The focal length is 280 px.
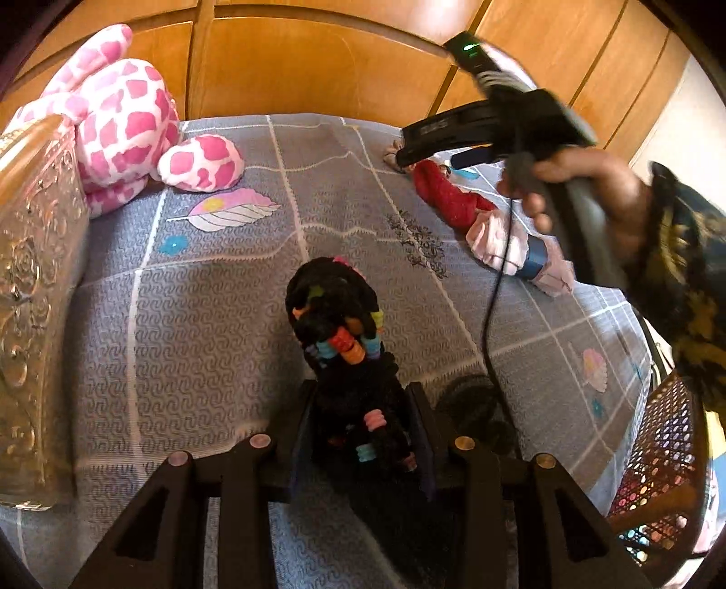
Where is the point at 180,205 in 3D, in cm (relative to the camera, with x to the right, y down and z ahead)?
(-12.8, -7.9, 15.6)

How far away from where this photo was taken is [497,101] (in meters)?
0.111

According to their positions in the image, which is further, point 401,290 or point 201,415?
point 401,290

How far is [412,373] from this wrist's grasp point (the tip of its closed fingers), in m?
0.029

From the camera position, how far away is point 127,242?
12.6 centimetres

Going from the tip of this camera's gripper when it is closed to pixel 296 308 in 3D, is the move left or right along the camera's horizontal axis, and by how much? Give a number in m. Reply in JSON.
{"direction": "left", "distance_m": 0.023}

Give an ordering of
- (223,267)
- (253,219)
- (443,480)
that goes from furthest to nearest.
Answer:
(253,219) → (223,267) → (443,480)

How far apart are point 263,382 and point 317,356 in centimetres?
3.5

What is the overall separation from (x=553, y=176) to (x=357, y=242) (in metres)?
0.135

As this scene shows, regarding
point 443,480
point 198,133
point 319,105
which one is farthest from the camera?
point 319,105

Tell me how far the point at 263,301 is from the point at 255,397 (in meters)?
0.050

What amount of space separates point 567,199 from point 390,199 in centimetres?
14.7

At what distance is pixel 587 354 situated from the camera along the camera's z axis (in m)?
0.203

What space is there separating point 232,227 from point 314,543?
0.583 feet

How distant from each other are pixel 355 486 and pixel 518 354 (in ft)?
0.461

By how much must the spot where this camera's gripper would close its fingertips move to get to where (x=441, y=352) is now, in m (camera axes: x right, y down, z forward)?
(0.046, -0.014, 0.022)

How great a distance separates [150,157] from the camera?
0.114 m

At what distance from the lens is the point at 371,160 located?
0.859 ft

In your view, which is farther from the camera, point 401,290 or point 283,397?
point 401,290

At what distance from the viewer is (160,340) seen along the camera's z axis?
0.348 feet

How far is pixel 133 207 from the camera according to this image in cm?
14.1

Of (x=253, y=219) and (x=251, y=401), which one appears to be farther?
(x=253, y=219)

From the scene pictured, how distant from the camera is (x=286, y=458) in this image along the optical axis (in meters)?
0.070

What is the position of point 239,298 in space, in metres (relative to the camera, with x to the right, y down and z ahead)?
(-0.062, -0.009, 0.133)

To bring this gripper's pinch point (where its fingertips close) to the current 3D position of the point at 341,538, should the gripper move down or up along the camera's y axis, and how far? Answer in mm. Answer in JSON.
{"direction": "down", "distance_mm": 56}

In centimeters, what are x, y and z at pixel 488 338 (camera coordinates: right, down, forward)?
(8.5, 1.5, 17.1)

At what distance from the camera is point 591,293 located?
11.15 inches
